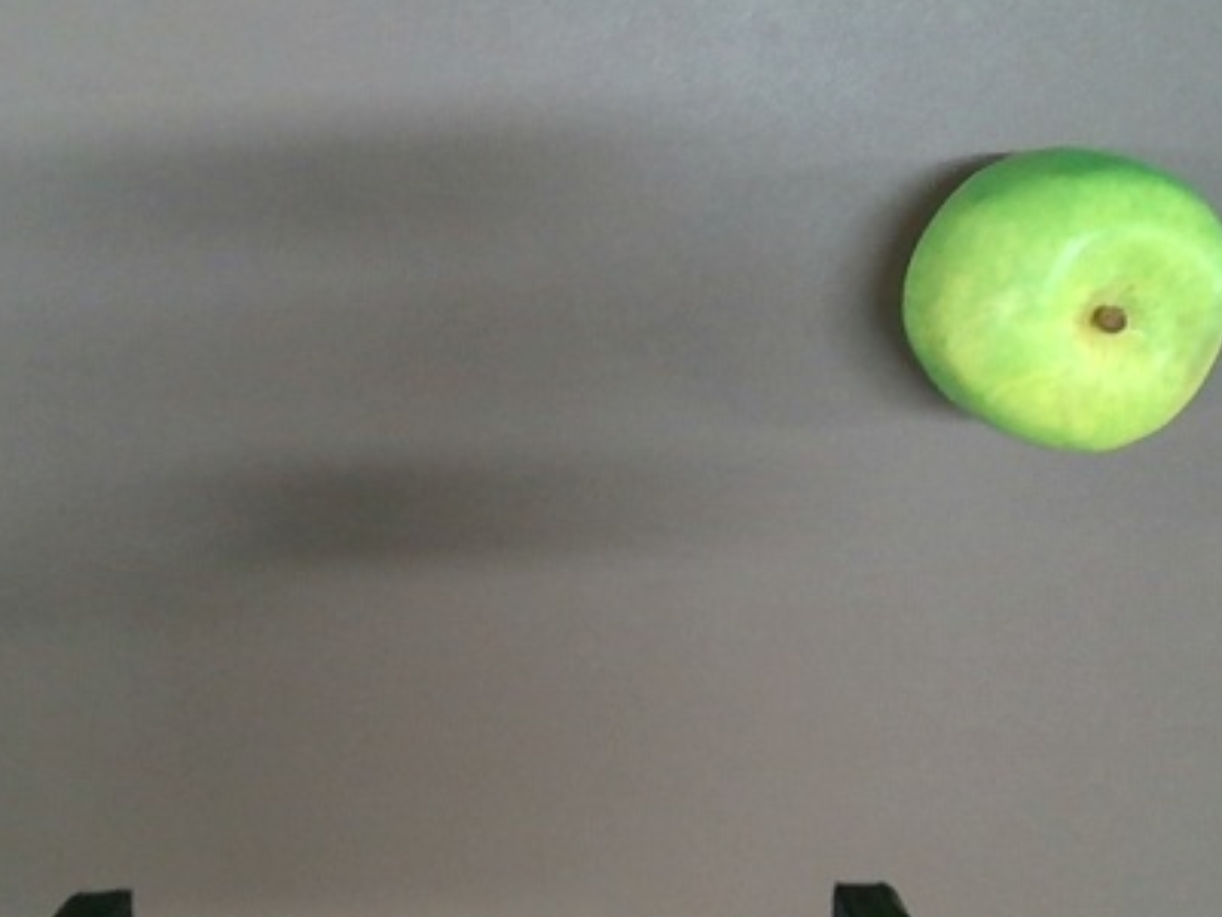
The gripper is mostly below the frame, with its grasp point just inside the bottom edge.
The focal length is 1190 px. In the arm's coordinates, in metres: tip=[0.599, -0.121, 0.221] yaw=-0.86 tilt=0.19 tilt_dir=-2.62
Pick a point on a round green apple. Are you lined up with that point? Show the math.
Round green apple: at (1076, 276)
Spot straight below the gripper: (546, 456)
Error right in the image: about 0.136 m
Error up in the image: about 0.065 m
Image right, in the arm's axes = (cos(yaw), sin(yaw)) = (cos(-0.86), sin(-0.86)) = (0.652, -0.758)
Image up, in the arm's axes = (-sin(yaw), cos(yaw)) = (0.758, 0.652)
Move = error right * image right + error up * image up = 0.136 * (0.652, -0.758) + 0.065 * (0.758, 0.652) = (0.138, -0.061) m
Target = tip + move = (0.599, -0.121) + (0.138, -0.061) = (0.737, -0.182) m
Length of the move = sqrt(0.138^2 + (-0.061)^2) = 0.151 m
Lined up (within 0.02 m)? 0.151 >= 0.02, so no
